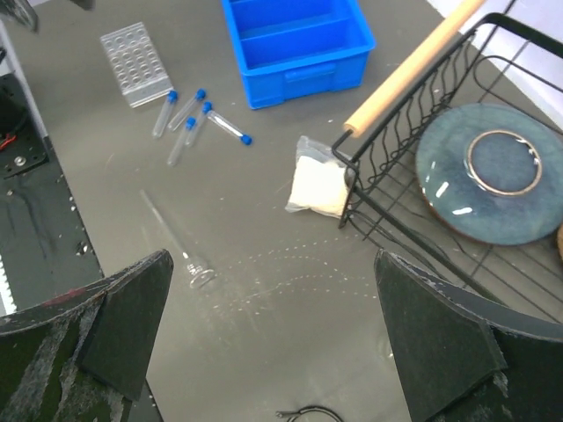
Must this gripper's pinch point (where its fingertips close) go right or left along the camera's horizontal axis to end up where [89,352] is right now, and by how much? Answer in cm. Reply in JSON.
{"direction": "left", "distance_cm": 4.4}

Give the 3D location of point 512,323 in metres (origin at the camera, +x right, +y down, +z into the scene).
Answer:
(0.051, 0.024, 0.075)

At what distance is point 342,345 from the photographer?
43.1 centimetres

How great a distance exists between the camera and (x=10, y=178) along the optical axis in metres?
0.518

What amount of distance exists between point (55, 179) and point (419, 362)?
0.575 meters

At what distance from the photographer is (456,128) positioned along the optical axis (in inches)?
18.61

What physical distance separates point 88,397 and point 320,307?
384 mm

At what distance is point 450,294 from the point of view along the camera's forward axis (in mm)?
97

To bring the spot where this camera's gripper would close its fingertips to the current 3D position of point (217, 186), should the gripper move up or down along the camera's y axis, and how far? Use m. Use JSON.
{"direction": "up", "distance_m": 0.060}

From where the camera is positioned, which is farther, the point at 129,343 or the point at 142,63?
the point at 142,63

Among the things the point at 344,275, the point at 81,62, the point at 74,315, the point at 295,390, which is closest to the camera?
the point at 74,315

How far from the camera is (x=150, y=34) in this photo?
2.034 feet

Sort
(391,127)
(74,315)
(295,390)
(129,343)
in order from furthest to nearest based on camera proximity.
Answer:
(391,127), (295,390), (129,343), (74,315)

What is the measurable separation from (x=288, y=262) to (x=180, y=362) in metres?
0.185

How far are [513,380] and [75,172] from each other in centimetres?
59.2

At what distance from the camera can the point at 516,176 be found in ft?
1.435

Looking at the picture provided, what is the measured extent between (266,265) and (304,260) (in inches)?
2.09

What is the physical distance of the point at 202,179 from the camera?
1.693ft

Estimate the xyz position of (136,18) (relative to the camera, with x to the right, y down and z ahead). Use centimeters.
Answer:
(-26.9, -36.5, 63.5)

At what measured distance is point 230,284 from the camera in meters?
0.461

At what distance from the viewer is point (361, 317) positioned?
442 mm

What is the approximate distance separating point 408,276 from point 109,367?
9.5 cm

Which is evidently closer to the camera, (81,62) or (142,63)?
(142,63)

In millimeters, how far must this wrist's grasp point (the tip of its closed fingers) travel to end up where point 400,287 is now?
54

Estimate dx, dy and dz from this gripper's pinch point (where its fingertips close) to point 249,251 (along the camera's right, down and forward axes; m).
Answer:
(-0.040, 0.031, 0.328)

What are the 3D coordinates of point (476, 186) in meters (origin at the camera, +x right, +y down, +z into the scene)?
(0.250, -0.035, 0.439)

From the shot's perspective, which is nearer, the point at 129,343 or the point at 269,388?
the point at 129,343
